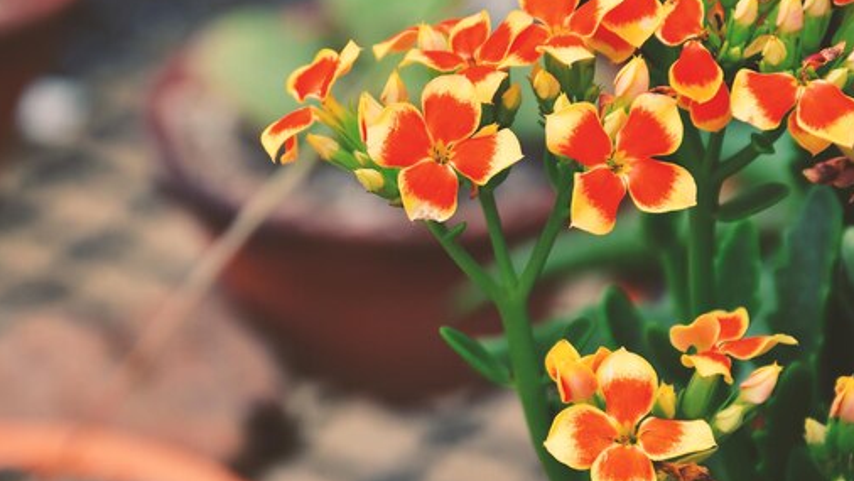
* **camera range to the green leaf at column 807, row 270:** 0.31 m
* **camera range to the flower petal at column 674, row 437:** 0.25 m
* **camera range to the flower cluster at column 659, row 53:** 0.27 m
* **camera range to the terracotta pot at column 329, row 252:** 0.63 m
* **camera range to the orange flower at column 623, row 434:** 0.25 m
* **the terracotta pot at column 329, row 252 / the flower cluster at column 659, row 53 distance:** 0.36 m
